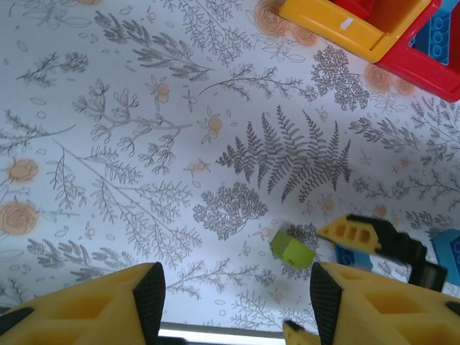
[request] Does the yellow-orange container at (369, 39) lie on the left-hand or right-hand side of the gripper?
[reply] right
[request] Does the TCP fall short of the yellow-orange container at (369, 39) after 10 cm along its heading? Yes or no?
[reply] yes
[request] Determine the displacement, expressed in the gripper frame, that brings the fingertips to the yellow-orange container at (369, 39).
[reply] right 13.6 cm, then up 7.1 cm, then forward 24.2 cm
